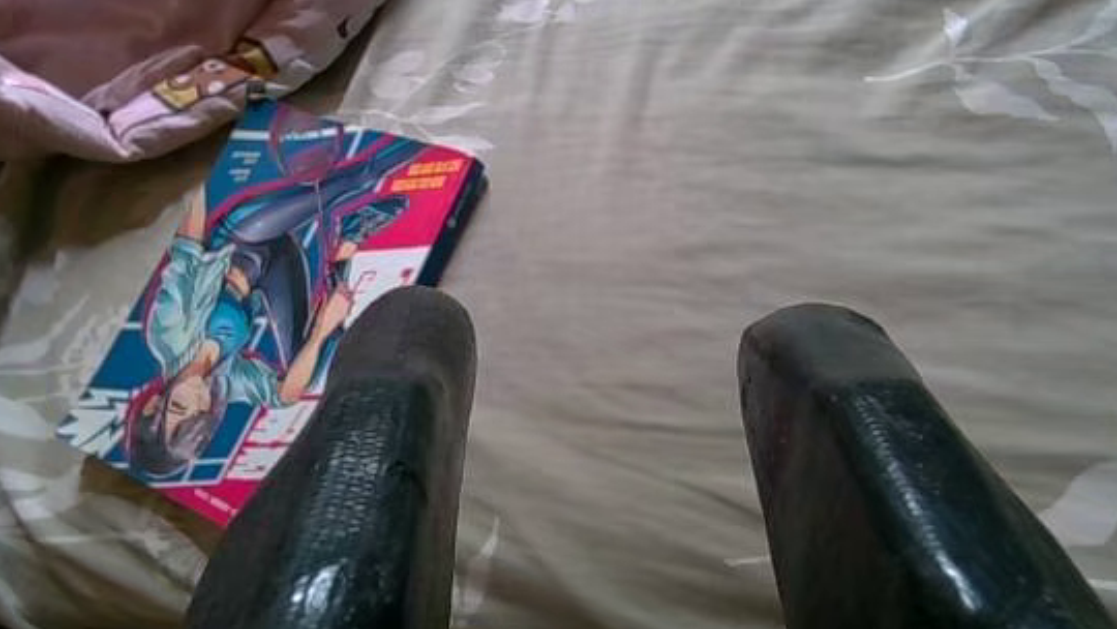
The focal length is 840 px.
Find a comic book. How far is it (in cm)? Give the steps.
Pixel: (319, 216)
Edges: (166, 494), (377, 131)
Span in the image = √((377 - 166)² + (494 - 131)²) = 420 px
Real span ≈ 20.3 cm
Distance from the camera = focal length · real span / span in the image = 840 · 20.3 / 420 = 40.6 cm
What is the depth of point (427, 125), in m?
0.435
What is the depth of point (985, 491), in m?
0.063
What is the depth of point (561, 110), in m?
0.416
